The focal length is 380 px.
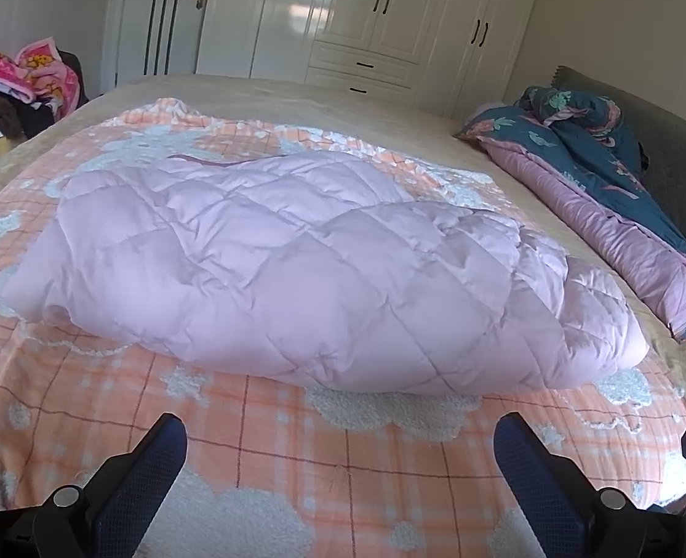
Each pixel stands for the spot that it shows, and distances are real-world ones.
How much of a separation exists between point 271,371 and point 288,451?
57 millimetres

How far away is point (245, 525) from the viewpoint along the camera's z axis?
0.615 ft

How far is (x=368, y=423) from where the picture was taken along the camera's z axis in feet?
0.890

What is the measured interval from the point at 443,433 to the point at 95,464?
0.258m

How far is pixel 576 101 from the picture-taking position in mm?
1123

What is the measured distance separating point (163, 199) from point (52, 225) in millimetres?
93

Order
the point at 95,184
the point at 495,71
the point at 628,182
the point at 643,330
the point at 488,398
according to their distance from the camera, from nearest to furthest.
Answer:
1. the point at 95,184
2. the point at 488,398
3. the point at 643,330
4. the point at 628,182
5. the point at 495,71

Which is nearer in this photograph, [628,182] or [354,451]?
[354,451]

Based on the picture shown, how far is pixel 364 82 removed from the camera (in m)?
2.549

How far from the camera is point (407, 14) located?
224.7 cm

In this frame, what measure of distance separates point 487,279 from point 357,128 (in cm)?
91.0

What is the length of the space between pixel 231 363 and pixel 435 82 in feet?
9.718

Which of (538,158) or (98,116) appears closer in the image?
(98,116)

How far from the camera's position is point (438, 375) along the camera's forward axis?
0.257 meters

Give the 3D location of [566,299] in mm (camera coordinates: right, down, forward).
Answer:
(225, 15, 334)

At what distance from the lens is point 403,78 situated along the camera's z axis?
2564 millimetres

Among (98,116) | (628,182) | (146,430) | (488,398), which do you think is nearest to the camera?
(146,430)

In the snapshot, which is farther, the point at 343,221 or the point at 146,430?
the point at 343,221

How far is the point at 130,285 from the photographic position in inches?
7.78

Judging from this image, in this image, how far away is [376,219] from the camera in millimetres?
312

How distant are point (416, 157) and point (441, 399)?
30.52 inches

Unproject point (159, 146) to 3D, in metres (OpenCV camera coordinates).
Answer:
(-0.343, -0.257, 0.625)

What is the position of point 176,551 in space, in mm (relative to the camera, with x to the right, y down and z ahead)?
(-97, 156, 162)
